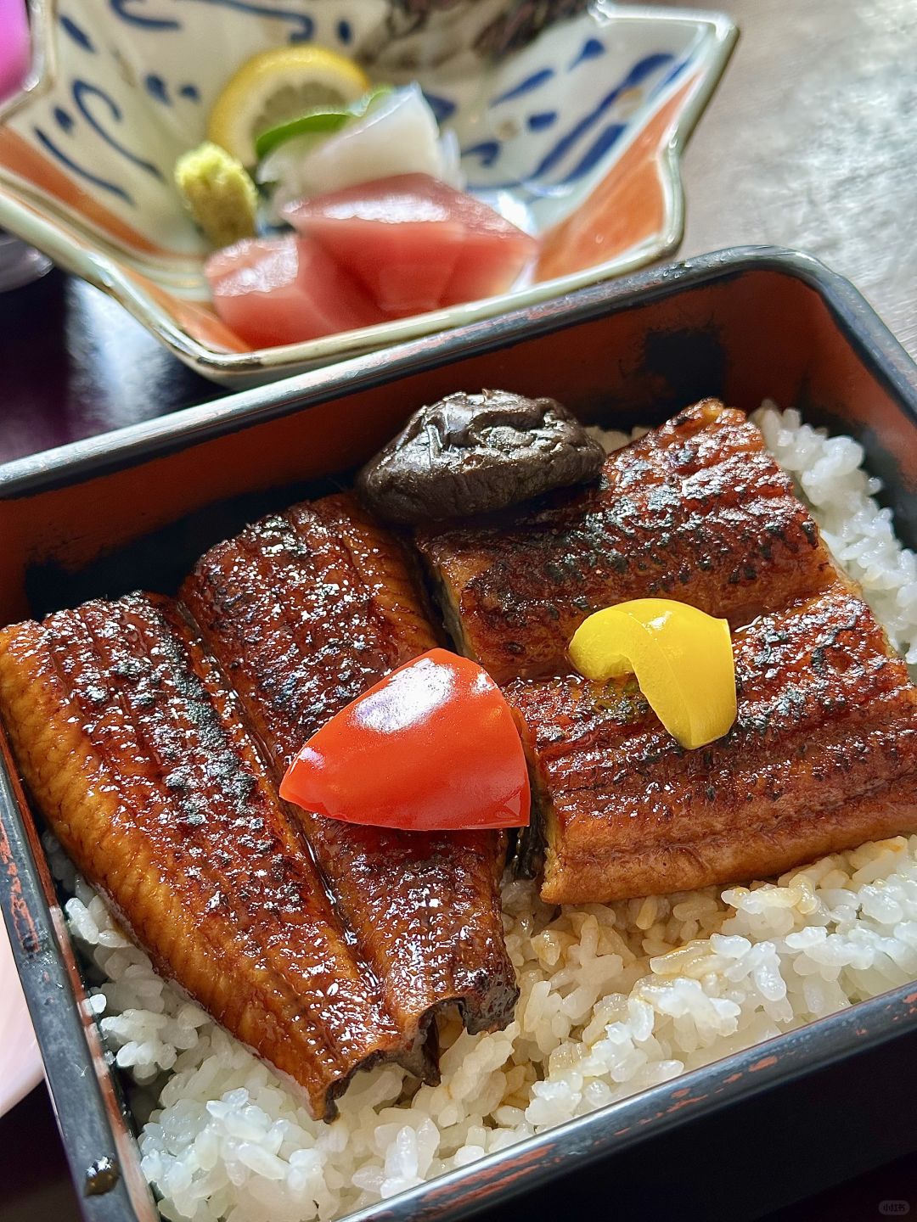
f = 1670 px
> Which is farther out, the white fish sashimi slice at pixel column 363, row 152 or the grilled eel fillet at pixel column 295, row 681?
the white fish sashimi slice
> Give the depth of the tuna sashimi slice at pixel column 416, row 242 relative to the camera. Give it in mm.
379 millimetres
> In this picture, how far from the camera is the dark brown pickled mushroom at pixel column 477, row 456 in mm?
282 millimetres
